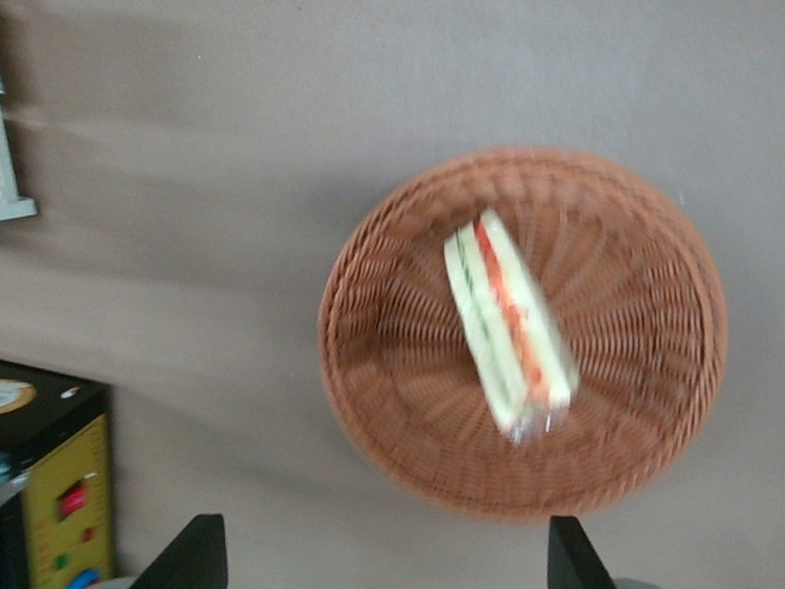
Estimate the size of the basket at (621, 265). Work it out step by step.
Actual size ≈ 28.8 cm
Opposite edges: (320, 334), (726, 334)
Size in the image = 726 - 320 = 406 px
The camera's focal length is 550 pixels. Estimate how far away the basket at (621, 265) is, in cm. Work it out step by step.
Distance = focal length · actual size / size in the image = 550 · 28.8 / 406 = 39.0 cm
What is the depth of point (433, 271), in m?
0.428
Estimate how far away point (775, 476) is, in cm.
47.3
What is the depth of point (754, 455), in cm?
46.8
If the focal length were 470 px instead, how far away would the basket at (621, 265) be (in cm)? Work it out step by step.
Distance = focal length · actual size / size in the image = 470 · 28.8 / 406 = 33.3 cm
